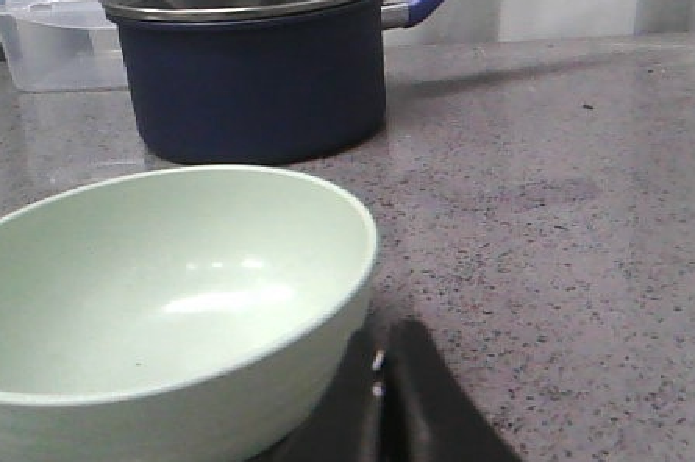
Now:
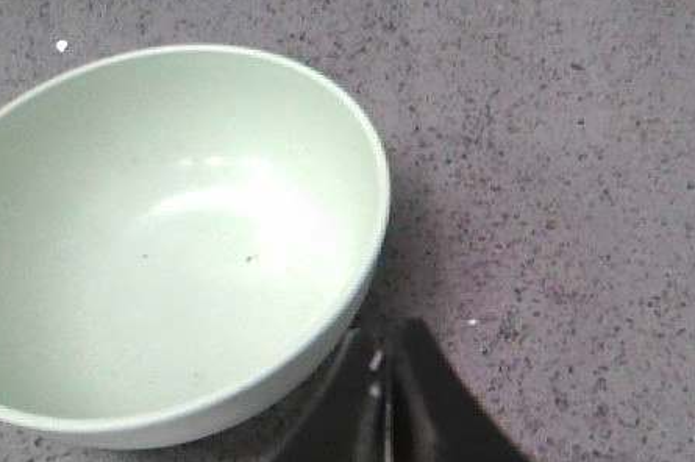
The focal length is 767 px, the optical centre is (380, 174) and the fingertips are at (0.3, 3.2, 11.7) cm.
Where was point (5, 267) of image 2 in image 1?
[1, 347]
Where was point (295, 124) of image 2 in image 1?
[297, 233]
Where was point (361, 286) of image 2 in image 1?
[353, 296]
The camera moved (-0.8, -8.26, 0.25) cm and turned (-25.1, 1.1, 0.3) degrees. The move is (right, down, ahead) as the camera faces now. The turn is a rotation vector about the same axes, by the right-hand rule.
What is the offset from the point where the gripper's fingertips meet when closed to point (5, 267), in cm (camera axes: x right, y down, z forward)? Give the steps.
In image 1: (1, 347)
Lens distortion: small
Corrected for the turn = (1, 347) rotated by (25.1, -1.1, -0.3) degrees = (-17, 8)
Shift in y = 8 − 267 = -259 px
Pixels from centre = 8 − 174 = -166 px
Depth = (focal length × move down − pixels from centre × move ahead) / shift = (767 × (-8.26) − (-166) × 0.25) / (-259) = (-6335.42 − (-41.5)) / (-259) = -6293.92 / (-259) = 24.3 cm
Right of the camera = (x − centre x) × depth / focal length = (5 − 380) × 24.3 / 767 = -11.9 cm
Down from the camera = (y − centre y) × depth / focal length = (267 − 174) × 24.3 / 767 = 2.9 cm
From the fingertips = (right, down, depth) − fingertips = (-11.9, 2.9, 24.3) − (0.3, 3.2, 11.7) = (-12.2, -0.3, 12.6) cm
Between the fingers? no
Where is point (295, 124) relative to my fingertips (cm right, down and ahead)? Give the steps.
In image 1: (297, 233)
Lens distortion: small
Corrected for the turn = (297, 233) rotated by (25.1, -1.1, -0.3) degrees = (275, -116)
Shift in y = -116 − 124 = -240 px
Pixels from centre = -116 − 174 = -290 px
Depth = (focal length × move down − pixels from centre × move ahead) / shift = (767 × (-8.26) − (-290) × 0.25) / (-240) = (-6335.42 − (-72.5)) / (-240) = -6262.92 / (-240) = 26.1 cm
Right of the camera = (x − centre x) × depth / focal length = (295 − 380) × 26.1 / 767 = -2.9 cm
Down from the camera = (y − centre y) × depth / focal length = (124 − 174) × 26.1 / 767 = -1.7 cm
From the fingertips = (right, down, depth) − fingertips = (-2.9, -1.7, 26.1) − (0.3, 3.2, 11.7) = (-3.2, -4.9, 14.4) cm
Between the fingers? no
